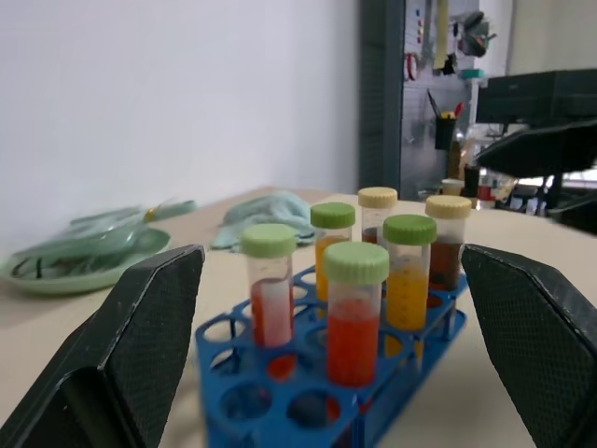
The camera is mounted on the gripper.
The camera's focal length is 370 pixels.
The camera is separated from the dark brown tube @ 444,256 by 30 cm.
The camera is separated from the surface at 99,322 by 6 cm.
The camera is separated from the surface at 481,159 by 21 cm.
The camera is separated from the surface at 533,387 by 7 cm.
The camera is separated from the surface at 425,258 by 24 cm.
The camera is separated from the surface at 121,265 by 46 cm.
